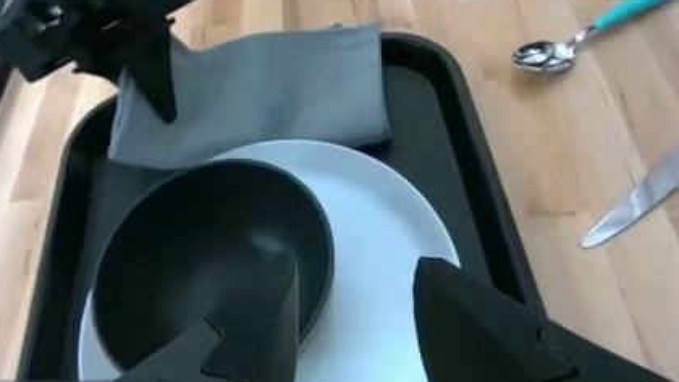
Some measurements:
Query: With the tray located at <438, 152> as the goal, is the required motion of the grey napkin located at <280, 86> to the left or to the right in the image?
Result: right
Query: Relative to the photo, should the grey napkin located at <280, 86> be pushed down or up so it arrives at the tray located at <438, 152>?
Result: down
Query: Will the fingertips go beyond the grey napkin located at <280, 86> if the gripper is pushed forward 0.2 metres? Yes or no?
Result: no
